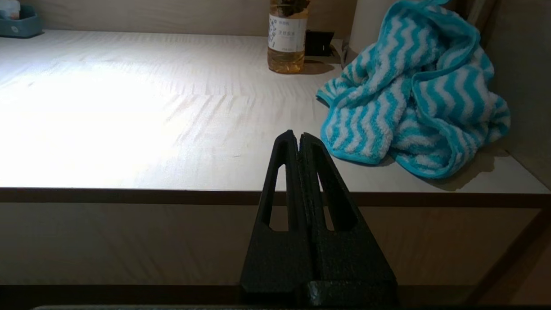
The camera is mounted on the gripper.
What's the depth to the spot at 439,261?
Its depth is about 35.6 cm.
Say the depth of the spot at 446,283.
Estimated at 38.4 cm.
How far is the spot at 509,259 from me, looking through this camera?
Estimated at 35.2 cm.
